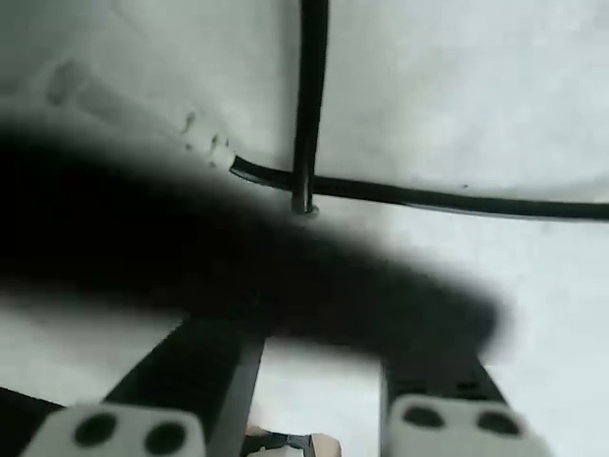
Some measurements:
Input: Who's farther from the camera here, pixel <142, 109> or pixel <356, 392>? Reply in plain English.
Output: Pixel <356, 392>.
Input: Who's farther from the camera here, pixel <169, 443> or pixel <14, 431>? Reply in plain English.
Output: Pixel <14, 431>.
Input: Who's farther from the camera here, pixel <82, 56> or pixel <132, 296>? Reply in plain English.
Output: Pixel <132, 296>.
